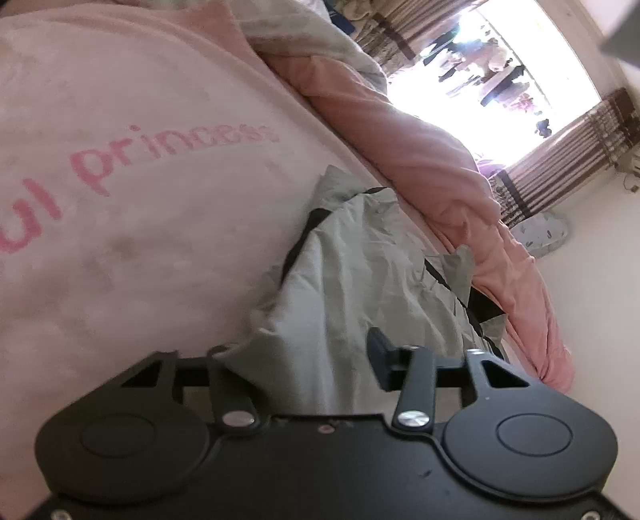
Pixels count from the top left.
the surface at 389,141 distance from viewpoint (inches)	20.2
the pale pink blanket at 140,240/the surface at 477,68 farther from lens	surface at 477,68
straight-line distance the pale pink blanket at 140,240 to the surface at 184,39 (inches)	11.4
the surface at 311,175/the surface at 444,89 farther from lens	surface at 444,89
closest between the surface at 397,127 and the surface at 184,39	surface at 184,39
